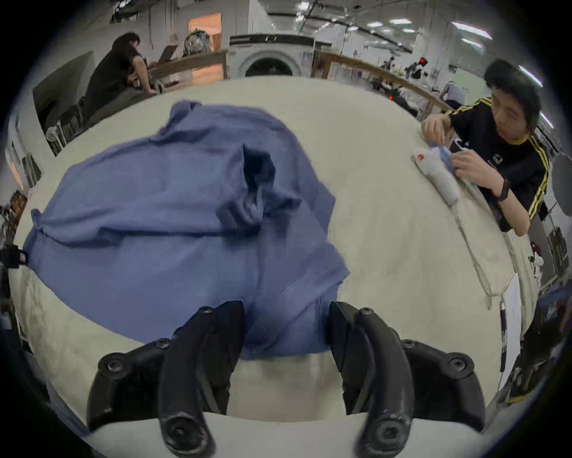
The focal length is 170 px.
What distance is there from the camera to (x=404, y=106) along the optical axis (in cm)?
234.4

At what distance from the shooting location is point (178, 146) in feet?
0.639

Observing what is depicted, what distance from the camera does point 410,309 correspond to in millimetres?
112

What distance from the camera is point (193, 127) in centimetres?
19.4

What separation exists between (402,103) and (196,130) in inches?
162.02

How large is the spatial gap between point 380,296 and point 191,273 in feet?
0.516

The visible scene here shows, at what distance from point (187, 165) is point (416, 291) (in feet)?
0.935

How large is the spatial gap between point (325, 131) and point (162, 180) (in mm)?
257

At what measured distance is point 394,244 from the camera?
0.480ft

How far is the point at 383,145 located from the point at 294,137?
178 mm

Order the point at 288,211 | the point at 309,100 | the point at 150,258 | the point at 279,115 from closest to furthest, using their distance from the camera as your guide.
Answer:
1. the point at 150,258
2. the point at 288,211
3. the point at 279,115
4. the point at 309,100

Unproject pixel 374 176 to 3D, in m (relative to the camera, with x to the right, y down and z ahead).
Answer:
(0.118, -0.070, 0.199)

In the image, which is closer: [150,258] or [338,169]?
[150,258]

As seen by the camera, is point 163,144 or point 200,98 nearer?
point 163,144

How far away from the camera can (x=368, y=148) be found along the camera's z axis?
239 millimetres

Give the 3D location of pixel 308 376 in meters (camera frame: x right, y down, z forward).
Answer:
(0.015, 0.100, 0.086)

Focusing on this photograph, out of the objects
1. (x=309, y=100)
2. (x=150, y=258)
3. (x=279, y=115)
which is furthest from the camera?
(x=309, y=100)

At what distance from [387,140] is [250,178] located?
28.5 cm

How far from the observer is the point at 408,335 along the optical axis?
99mm

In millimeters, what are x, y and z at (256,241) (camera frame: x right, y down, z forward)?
(-28, 12, 160)

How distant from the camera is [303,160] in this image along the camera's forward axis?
0.188 m

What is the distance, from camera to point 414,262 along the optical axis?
136 mm

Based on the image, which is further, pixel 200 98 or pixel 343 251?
pixel 200 98
